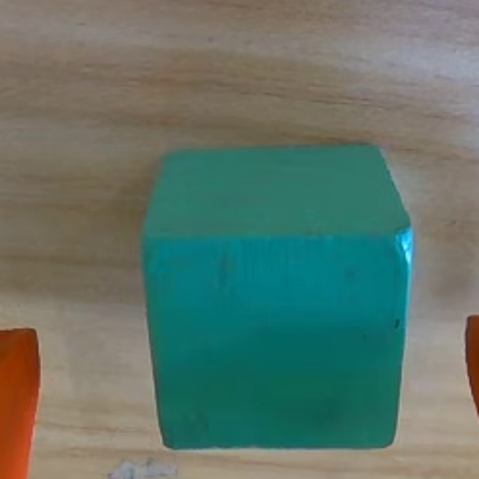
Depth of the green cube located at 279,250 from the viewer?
approximately 11.2 centimetres
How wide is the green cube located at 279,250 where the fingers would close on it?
approximately 3.9 centimetres
